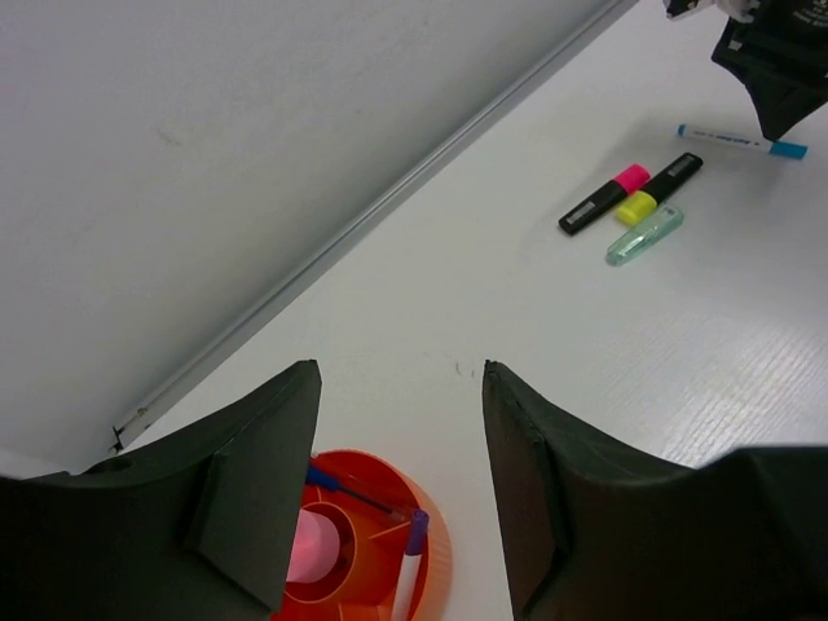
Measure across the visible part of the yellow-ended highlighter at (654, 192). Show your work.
Physical size ≈ 10.7 cm
Opposite edges: (621, 220), (698, 157)
Size in pixels = √((698 - 621)² + (220 - 157)²) = 99 px
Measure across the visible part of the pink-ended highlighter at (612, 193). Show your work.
Physical size ≈ 10.9 cm
Opposite edges: (562, 230), (646, 169)
Size in pixels = √((646 - 562)² + (230 - 169)²) = 104 px
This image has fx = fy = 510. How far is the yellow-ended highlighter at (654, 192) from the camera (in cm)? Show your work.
Distance = focal length × physical size / size in pixels = 510 × 10.7 / 99 = 55.1 cm
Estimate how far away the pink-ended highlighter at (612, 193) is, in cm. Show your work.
Distance = focal length × physical size / size in pixels = 510 × 10.9 / 104 = 53.5 cm
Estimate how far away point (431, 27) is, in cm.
59.9
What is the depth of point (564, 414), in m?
0.101
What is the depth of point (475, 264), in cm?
55.7
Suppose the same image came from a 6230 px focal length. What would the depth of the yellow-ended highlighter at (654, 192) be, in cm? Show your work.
Distance = focal length × physical size / size in pixels = 6230 × 10.7 / 99 = 673.3 cm
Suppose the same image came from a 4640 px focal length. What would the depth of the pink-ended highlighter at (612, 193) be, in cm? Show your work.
Distance = focal length × physical size / size in pixels = 4640 × 10.9 / 104 = 486.3 cm
